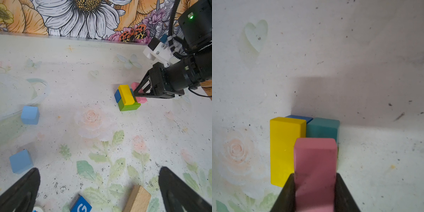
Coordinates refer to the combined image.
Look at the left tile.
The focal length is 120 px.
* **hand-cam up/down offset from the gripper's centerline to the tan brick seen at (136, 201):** Down: 18.7 centimetres
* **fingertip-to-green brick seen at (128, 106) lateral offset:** Right: 8.7 centimetres
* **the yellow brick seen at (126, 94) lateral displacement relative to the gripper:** Right: 8.1 centimetres
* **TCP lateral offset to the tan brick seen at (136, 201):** Right: 7.6 centimetres
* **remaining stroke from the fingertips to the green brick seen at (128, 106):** 26.3 centimetres
